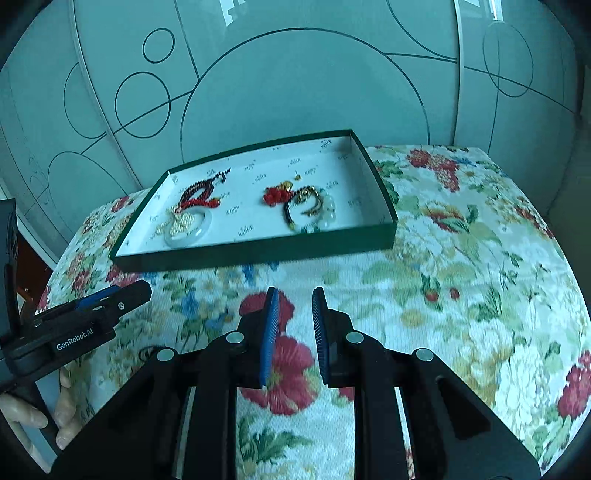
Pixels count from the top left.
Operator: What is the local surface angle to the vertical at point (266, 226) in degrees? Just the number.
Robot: 89
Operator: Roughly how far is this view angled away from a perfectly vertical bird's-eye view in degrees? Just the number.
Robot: 44
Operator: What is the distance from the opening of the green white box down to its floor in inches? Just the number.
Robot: 1.3
